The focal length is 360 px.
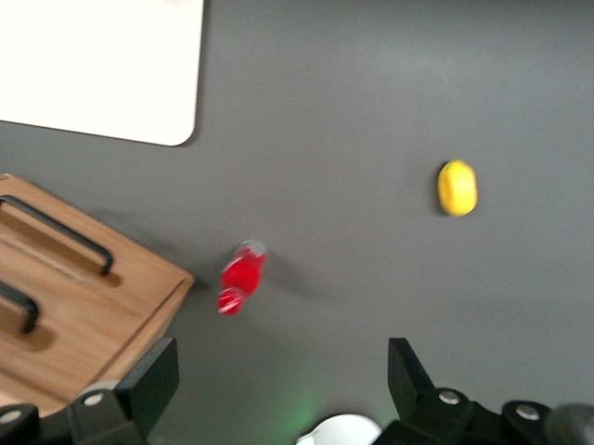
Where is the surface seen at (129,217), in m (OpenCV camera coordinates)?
(-0.284, -0.009, 0.588)

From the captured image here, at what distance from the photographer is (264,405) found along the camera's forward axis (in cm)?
68.2

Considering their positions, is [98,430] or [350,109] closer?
[98,430]

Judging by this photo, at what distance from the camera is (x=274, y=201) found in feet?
1.913

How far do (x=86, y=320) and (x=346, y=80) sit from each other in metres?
0.467

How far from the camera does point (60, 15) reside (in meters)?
0.511

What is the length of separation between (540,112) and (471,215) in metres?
0.187

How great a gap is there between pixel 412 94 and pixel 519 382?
0.572 meters

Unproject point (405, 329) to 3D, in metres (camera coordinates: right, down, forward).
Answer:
(0.187, 0.193, 0.643)

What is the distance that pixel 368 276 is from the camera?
617 mm

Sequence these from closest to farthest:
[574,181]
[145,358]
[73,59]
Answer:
[145,358] < [73,59] < [574,181]

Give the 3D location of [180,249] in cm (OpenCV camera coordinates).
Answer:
(-20.4, 4.6, 60.3)

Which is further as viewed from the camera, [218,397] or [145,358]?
[218,397]

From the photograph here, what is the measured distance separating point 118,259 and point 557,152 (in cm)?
70.1

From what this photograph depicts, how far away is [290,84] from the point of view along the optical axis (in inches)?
21.17

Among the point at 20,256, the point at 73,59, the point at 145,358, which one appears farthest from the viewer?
the point at 73,59

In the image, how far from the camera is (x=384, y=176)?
1.883ft

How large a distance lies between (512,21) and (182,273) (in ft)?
2.100

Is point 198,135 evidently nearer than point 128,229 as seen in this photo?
Yes

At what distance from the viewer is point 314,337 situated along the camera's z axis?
2.121ft

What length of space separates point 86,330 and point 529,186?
0.658 m

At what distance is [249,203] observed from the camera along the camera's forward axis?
0.584 metres

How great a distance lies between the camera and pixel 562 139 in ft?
1.842
